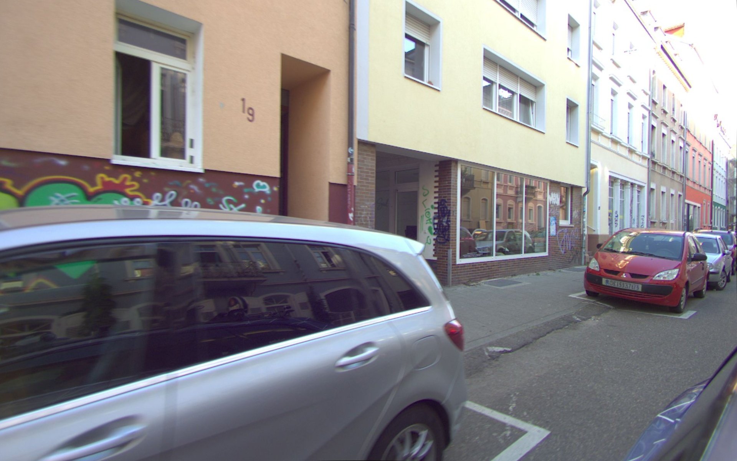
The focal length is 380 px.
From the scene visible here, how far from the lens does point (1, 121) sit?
364 centimetres

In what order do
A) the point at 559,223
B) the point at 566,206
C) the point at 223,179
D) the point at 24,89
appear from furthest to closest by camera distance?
the point at 566,206
the point at 559,223
the point at 223,179
the point at 24,89

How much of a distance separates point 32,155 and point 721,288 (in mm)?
14164

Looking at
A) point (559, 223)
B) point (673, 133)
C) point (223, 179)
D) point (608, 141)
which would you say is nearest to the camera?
point (223, 179)

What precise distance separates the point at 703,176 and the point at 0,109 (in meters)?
42.8

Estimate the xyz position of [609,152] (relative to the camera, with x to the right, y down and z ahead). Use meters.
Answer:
(10.28, -2.96, 15.91)

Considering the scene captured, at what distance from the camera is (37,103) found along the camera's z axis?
382 centimetres

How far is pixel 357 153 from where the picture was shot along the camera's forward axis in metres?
6.56

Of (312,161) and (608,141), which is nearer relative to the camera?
(312,161)

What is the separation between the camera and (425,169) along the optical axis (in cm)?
927

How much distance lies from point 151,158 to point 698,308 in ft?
32.0

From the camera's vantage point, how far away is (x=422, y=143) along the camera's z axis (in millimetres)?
7709

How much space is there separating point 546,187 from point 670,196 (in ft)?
56.2

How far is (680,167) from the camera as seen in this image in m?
24.7

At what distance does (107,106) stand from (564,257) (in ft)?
43.1

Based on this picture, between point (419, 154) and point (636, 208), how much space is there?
1664 centimetres

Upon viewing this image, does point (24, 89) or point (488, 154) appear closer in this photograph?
point (24, 89)

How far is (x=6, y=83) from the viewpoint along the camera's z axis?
366 centimetres

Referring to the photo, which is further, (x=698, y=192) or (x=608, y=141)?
(x=698, y=192)

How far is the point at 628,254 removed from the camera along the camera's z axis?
7643mm

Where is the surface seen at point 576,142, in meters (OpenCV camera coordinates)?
(7.30, -2.77, 13.08)

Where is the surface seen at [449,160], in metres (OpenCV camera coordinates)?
(1.96, -1.45, 8.71)

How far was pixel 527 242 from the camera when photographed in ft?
41.8
